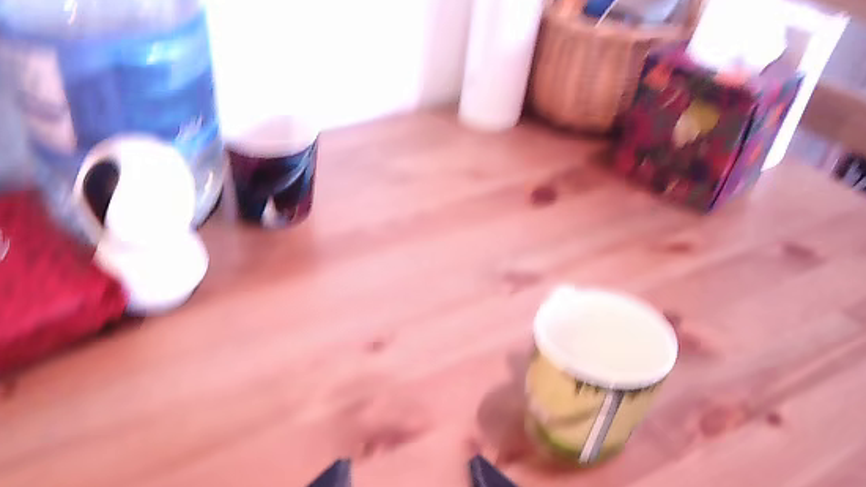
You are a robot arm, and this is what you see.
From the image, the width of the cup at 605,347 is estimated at 8 centimeters.
